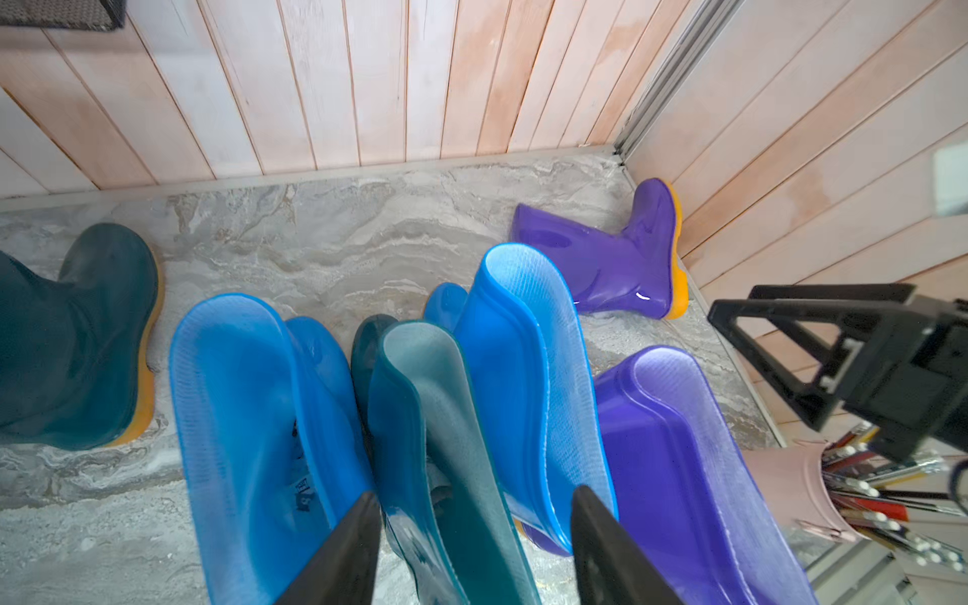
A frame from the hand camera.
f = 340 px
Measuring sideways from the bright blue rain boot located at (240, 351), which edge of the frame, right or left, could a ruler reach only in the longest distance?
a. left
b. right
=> b. right
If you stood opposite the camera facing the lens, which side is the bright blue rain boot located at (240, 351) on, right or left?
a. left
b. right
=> b. right
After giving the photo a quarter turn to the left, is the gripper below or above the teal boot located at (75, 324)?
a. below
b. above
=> b. above
